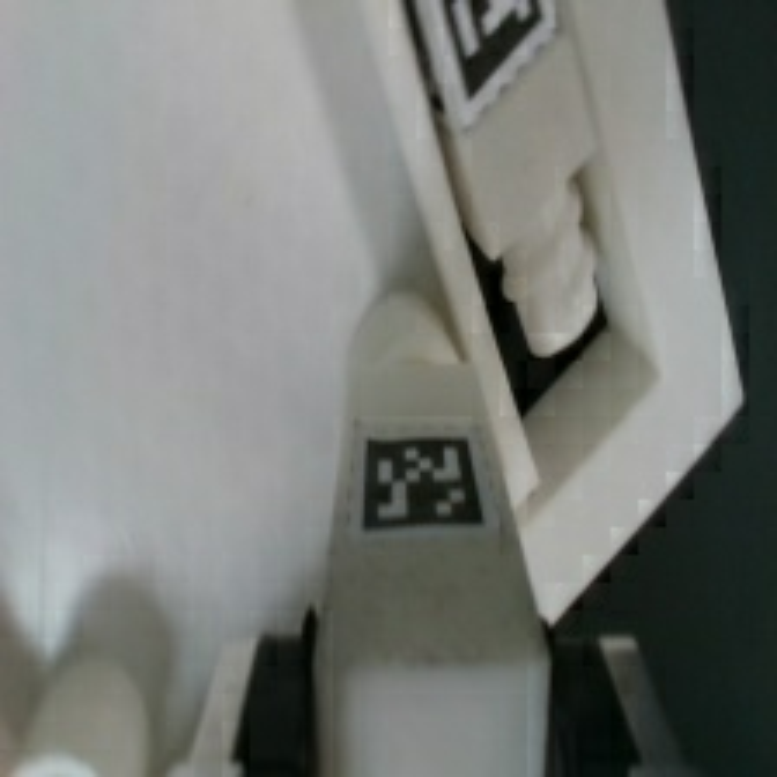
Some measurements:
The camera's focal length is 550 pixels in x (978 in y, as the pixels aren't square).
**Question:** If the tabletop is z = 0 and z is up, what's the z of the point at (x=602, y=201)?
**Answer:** Around 1.9 cm

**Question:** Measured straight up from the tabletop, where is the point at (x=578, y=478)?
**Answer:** Around 2.2 cm

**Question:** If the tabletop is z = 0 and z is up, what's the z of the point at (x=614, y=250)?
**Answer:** Around 1.8 cm

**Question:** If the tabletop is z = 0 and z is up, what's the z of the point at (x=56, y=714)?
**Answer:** Around 1.5 cm

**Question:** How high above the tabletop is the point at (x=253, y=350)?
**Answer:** Around 0.0 cm

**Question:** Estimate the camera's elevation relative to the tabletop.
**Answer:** Around 14.9 cm

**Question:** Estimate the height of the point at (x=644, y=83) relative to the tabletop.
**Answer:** Around 2.5 cm

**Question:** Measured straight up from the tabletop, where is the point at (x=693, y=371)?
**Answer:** Around 2.4 cm

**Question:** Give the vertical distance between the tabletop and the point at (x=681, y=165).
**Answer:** Around 2.5 cm

